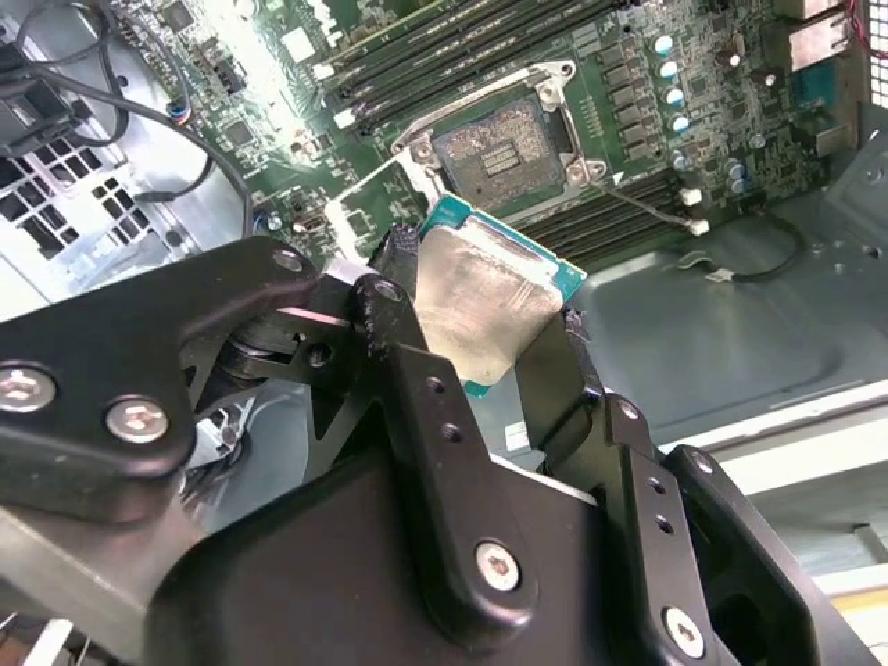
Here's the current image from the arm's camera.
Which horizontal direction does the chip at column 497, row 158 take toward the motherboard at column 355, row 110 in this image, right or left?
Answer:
left
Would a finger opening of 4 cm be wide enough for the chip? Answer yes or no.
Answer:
no
